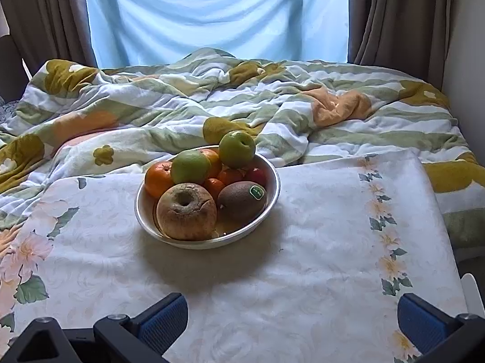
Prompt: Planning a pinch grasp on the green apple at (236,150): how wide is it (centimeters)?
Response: 4.9 cm

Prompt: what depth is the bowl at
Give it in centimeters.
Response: 42.8 cm

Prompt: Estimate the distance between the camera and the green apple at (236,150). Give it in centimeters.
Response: 43.9 cm

